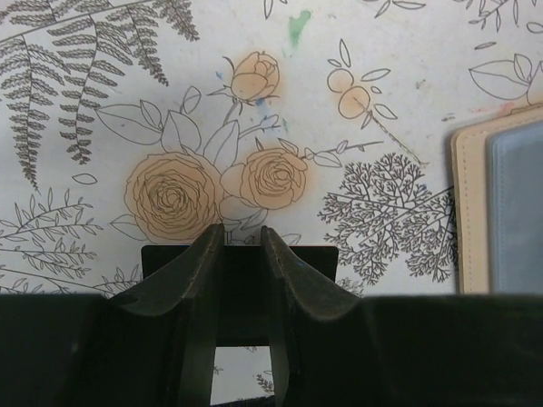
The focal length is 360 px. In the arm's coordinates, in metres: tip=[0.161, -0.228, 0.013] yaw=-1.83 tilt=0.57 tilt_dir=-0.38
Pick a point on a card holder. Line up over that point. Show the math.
Card holder: at (513, 150)
Spot straight below the gripper: (240, 233)
Gap right in the picture: about 0.104 m
Gap up in the picture: about 0.038 m
Picture right, in the arm's axes = (cos(yaw), sin(yaw)) = (cos(-1.83), sin(-1.83)) = (-0.256, -0.967)
Picture up, in the arm's axes = (-sin(yaw), cos(yaw)) = (0.967, -0.256)
Move = gap right * picture right + gap up * picture up = 0.104 * (-0.256, -0.967) + 0.038 * (0.967, -0.256) = (0.010, -0.110) m
Target = tip + move = (0.161, -0.228) + (0.010, -0.110) = (0.171, -0.338) m
Distance to move = sqrt(0.010^2 + (-0.110)^2) = 0.110 m
Lined up already (within 0.02 m)? 0.110 >= 0.02, so no
